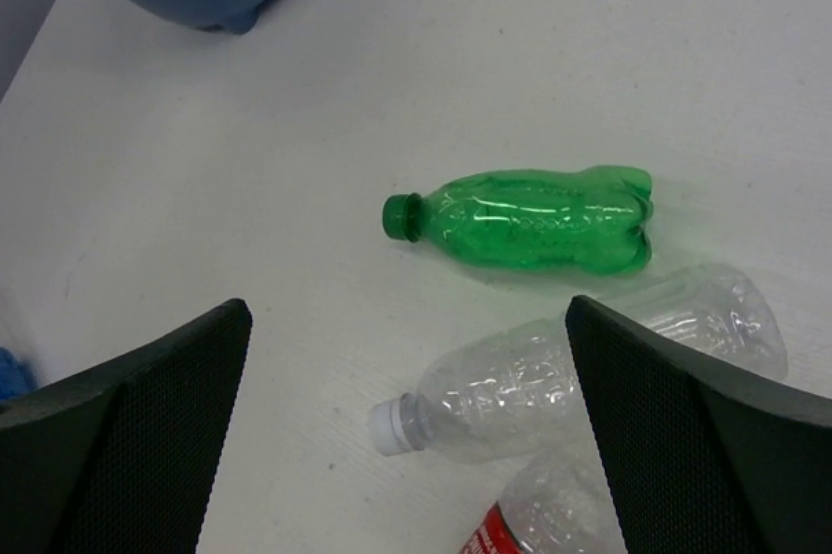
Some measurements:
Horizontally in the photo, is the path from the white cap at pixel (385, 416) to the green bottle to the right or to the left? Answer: right
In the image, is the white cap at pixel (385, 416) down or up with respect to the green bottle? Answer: down
